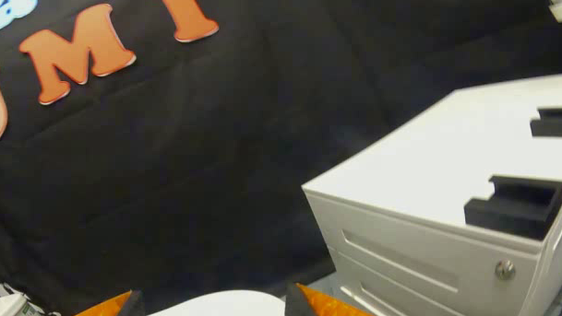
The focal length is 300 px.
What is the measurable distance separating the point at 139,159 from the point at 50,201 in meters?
0.419

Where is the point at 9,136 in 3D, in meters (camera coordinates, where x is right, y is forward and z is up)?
(-0.989, 0.788, 0.113)

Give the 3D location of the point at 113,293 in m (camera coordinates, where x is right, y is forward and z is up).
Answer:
(-0.675, 1.001, -0.658)

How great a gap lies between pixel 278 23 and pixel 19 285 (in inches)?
68.12

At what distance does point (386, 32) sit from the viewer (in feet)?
3.429

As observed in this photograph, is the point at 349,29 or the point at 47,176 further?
the point at 349,29

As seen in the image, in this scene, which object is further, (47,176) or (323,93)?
(323,93)

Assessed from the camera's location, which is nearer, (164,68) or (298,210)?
(164,68)

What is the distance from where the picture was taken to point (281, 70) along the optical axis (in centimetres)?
110.1

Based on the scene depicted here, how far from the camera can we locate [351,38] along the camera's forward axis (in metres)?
1.155

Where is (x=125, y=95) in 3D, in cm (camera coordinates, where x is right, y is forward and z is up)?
(-51.7, 91.6, 25.7)

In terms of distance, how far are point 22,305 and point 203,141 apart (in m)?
0.805

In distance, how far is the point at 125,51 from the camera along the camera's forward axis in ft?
2.928

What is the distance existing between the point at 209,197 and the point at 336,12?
100.5cm

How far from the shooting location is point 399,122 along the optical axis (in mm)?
1227

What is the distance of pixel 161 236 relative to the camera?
101.2 centimetres

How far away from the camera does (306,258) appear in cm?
121.7

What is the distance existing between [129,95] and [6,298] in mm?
817

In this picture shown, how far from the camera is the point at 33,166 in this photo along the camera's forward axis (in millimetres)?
833

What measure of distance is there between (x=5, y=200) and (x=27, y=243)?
0.242 meters

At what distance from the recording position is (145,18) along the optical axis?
0.911m
